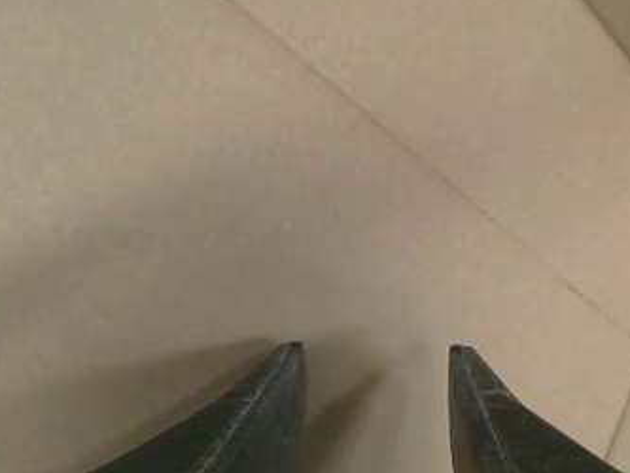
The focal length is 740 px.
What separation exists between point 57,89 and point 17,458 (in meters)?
0.07

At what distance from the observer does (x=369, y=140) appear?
164mm

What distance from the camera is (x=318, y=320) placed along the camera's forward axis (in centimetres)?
15.8

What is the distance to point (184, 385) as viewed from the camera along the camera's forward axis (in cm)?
14.6

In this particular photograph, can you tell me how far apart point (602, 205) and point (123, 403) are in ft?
0.44

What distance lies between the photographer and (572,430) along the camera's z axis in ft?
0.62

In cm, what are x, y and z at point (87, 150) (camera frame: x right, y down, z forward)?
(-4.0, -1.5, 13.9)

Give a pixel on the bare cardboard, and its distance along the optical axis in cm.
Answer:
(176, 93), 14.6 cm

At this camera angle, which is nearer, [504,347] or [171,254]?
[171,254]

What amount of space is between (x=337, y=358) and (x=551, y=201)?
0.242 feet

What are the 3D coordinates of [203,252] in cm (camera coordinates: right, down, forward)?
(-2.1, 0.3, 14.7)

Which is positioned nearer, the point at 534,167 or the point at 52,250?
the point at 52,250

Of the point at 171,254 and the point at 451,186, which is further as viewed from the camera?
the point at 451,186

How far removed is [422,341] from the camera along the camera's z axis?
17.0 cm

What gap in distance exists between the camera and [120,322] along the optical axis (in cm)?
14.1

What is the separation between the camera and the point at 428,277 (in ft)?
0.56

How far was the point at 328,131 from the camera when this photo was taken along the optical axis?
16.0 centimetres

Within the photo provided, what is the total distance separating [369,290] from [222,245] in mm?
35
